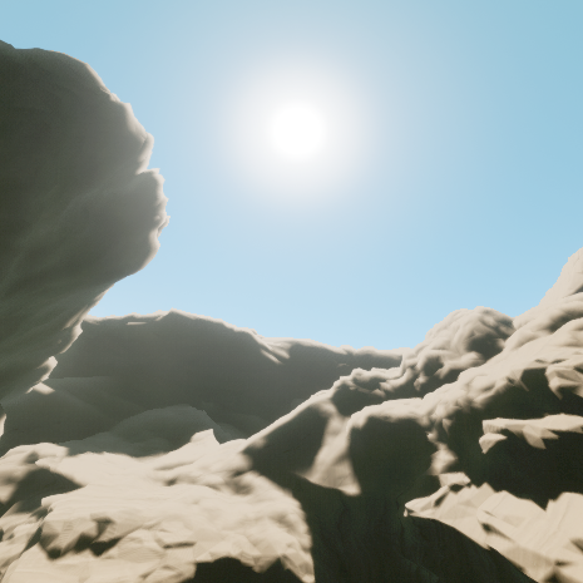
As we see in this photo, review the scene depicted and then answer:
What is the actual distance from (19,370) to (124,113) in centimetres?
1747

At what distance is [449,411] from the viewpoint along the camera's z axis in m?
22.7

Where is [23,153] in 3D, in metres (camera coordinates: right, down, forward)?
(-9.75, -5.14, 15.40)

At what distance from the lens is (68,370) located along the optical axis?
50646 mm

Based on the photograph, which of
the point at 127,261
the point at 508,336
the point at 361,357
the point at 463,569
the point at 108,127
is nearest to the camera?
the point at 463,569

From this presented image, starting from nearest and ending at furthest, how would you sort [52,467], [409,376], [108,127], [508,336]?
[108,127] → [52,467] → [508,336] → [409,376]

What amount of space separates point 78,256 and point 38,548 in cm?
1303

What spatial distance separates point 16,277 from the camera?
1964cm

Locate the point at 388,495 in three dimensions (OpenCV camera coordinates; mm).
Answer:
(5472, 11186, 22786)

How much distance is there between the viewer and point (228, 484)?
27808 mm

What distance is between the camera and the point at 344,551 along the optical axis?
2456cm

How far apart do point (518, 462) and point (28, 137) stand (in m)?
23.5

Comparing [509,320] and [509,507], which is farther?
[509,320]

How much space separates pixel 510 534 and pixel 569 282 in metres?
63.0

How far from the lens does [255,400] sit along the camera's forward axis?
180ft

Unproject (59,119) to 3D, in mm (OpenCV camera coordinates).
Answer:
(-9209, -6963, 16562)

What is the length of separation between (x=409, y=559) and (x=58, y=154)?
25.0 meters

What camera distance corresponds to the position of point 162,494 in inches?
1003

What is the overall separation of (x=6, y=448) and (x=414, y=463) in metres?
33.8

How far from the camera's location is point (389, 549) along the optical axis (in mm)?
22180

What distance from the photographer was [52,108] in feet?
55.2

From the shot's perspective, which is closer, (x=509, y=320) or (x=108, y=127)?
(x=108, y=127)
